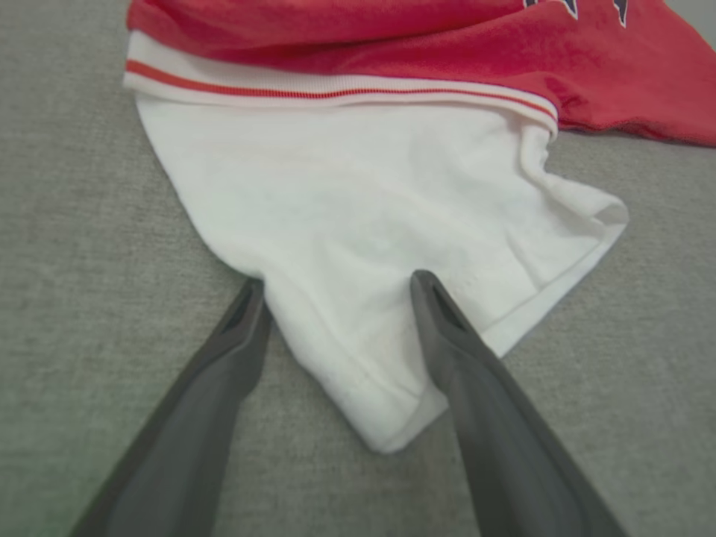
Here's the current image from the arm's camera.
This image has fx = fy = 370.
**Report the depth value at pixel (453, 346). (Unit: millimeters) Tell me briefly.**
78mm from the camera.

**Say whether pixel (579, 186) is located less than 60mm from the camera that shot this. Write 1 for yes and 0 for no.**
0

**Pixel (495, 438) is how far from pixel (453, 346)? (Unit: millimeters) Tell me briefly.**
I get 21mm.

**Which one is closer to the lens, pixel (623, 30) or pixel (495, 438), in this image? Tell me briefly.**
Pixel (495, 438) sits closer.

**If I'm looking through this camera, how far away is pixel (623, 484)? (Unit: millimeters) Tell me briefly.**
Somewhere near 91mm.

